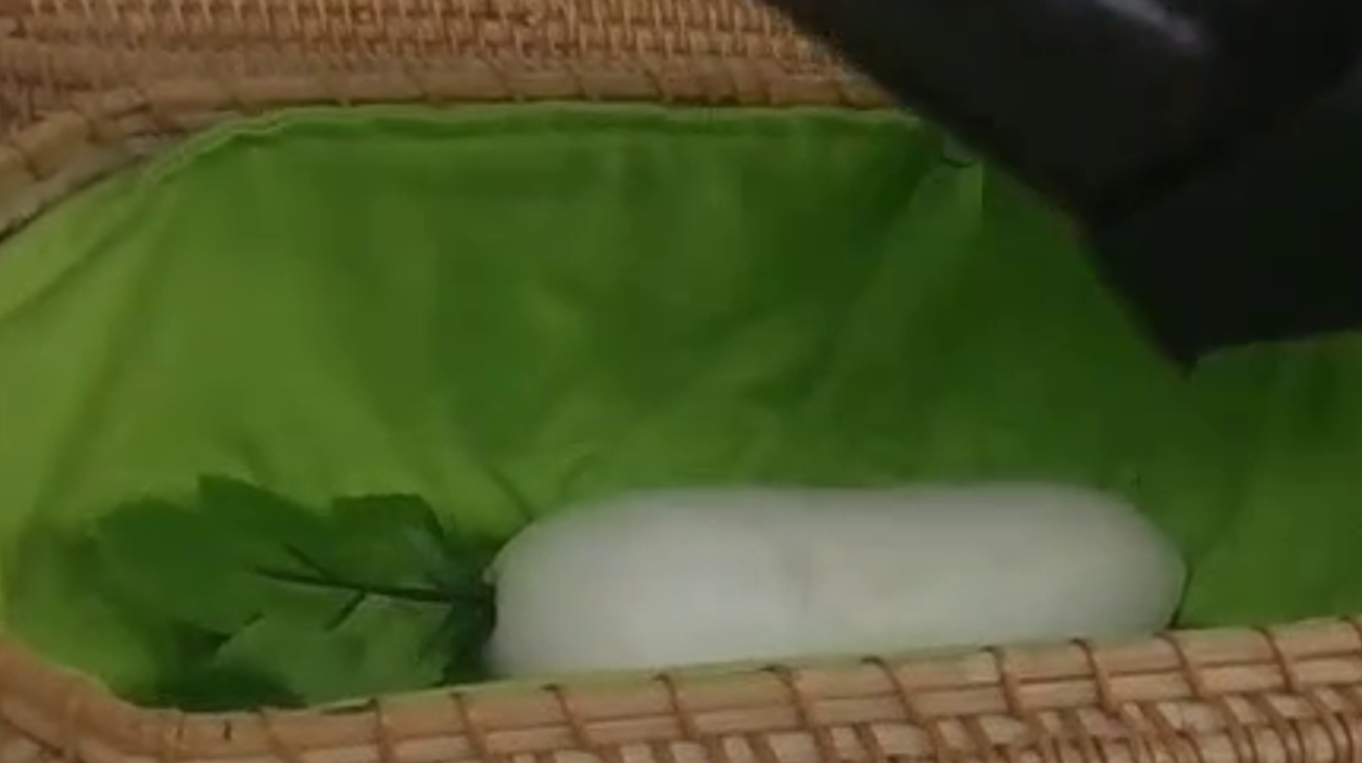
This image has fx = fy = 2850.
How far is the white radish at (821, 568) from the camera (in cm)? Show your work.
Physical size ≈ 11.9 cm
Opposite edges: (494, 590), (1170, 546)
Size in pixels = sqrt((1170 - 494)^2 + (590 - 546)^2) = 677 px
Depth = focal length * physical size / size in pixels = 2850 * 11.9 / 677 = 50.1 cm
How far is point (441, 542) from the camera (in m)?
0.506
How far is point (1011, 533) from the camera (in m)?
0.500
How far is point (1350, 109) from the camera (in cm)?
35.9
